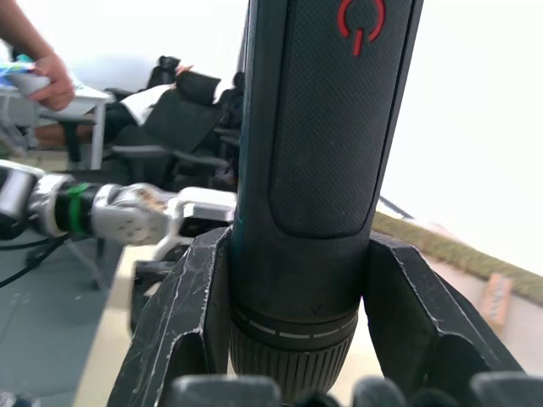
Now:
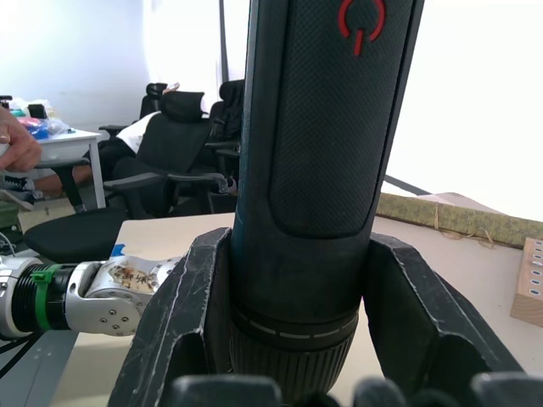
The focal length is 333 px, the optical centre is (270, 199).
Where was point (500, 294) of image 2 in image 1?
hidden
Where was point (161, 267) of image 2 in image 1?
hidden
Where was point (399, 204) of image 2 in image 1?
[390, 223]
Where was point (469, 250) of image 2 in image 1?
[444, 274]
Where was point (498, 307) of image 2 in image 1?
hidden
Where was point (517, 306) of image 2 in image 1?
hidden
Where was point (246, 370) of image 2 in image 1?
on the gripper
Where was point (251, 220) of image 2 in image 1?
on the gripper
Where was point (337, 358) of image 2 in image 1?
on the gripper
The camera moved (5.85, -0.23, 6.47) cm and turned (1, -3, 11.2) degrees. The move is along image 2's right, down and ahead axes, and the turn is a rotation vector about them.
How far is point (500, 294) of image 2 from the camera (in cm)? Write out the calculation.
Same point in image 1: hidden, so can't triangulate
Estimated depth ~ 46.1 cm
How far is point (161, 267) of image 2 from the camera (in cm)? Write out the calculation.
Same point in image 1: hidden, so can't triangulate
Estimated depth ~ 30.2 cm
